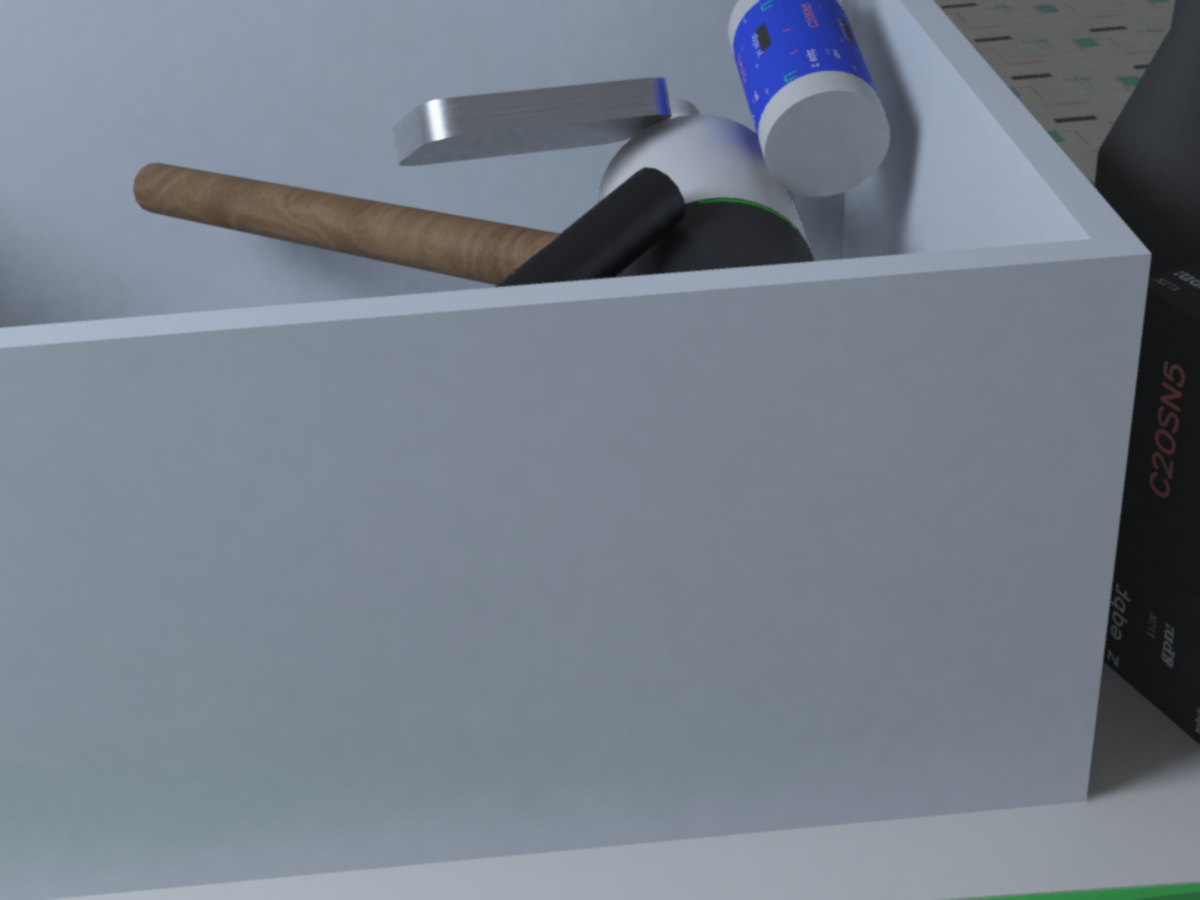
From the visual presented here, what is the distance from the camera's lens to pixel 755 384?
0.54 metres

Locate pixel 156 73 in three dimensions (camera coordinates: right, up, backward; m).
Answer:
(-0.221, 0.188, -0.864)

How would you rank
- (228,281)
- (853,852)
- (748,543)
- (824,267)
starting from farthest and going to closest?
(228,281) → (853,852) → (748,543) → (824,267)

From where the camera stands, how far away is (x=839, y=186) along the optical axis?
0.76 meters

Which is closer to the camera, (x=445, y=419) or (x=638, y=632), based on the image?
(x=445, y=419)

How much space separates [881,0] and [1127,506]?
0.28 meters

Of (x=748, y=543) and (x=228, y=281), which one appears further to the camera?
(x=228, y=281)

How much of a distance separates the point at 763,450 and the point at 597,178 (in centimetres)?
39.1

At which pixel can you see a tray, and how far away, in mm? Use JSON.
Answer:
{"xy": [529, 121], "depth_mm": 733}

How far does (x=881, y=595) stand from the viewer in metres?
0.58

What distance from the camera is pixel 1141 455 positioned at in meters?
0.65

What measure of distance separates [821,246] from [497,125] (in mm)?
269

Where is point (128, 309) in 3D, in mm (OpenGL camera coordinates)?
(-253, 75, -927)

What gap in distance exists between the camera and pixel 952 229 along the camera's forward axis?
705 millimetres

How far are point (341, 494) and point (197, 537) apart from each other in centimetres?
4.8

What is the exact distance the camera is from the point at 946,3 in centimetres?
446.0

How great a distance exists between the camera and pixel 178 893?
621 millimetres

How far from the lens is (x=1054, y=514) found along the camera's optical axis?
1.874 feet
